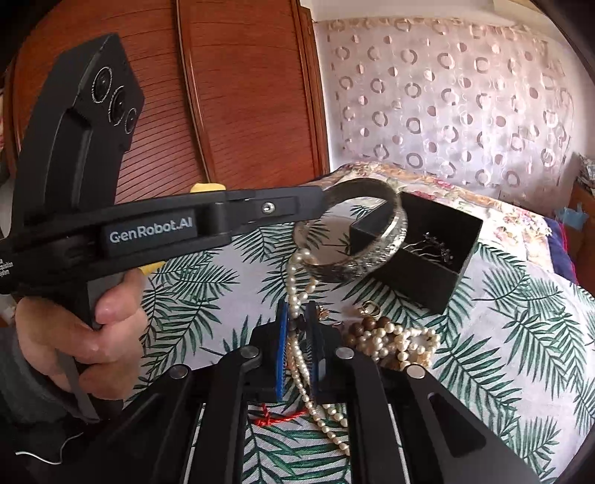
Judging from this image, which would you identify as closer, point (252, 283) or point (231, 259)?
point (252, 283)

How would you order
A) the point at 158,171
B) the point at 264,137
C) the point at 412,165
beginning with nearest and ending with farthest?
1. the point at 158,171
2. the point at 264,137
3. the point at 412,165

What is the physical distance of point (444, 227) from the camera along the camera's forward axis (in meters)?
0.257

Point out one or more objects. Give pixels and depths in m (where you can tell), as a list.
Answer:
- bangle [376, 260]
- pearl necklace [297, 282]
- red cord bracelet [267, 420]
- box [439, 275]: 0.172 m
- wooden wardrobe [231, 93]: 0.770 m

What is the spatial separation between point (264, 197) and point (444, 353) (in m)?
0.196

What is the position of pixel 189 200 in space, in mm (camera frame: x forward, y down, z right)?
(60, -15, -31)

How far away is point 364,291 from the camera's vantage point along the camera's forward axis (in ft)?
0.782

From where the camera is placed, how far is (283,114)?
1.027m

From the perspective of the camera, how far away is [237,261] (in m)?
0.316

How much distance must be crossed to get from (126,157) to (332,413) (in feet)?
2.940

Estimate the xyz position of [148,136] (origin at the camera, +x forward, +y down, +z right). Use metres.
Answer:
(0.627, -0.416, -0.537)

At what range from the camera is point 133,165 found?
0.626m

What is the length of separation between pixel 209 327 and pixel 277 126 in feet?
3.509

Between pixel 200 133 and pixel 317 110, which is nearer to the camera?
pixel 200 133

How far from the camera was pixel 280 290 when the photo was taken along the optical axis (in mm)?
258

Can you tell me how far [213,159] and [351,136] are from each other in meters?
1.646

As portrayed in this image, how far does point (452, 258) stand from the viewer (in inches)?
9.20

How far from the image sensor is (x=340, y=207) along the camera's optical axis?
0.401m
